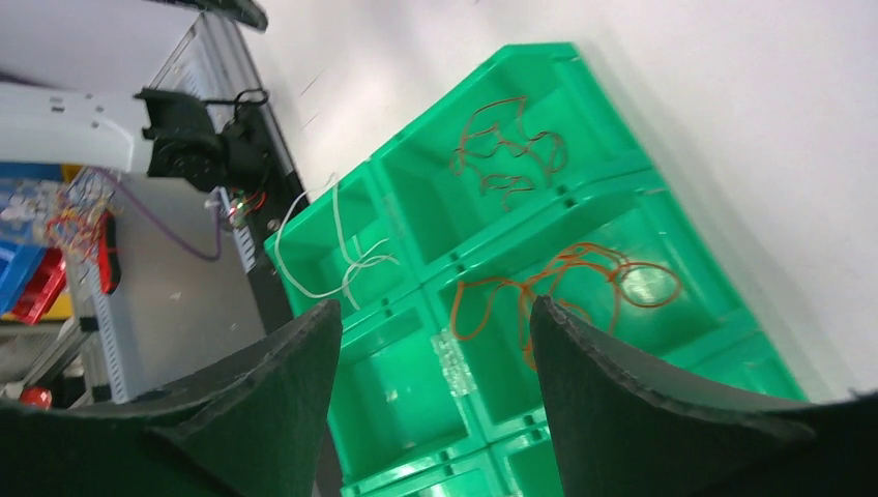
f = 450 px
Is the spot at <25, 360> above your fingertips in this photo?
no

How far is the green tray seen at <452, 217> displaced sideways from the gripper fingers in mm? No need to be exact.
right by 13 mm

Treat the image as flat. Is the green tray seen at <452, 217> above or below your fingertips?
above

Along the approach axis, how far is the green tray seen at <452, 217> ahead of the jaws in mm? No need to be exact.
approximately 208 mm

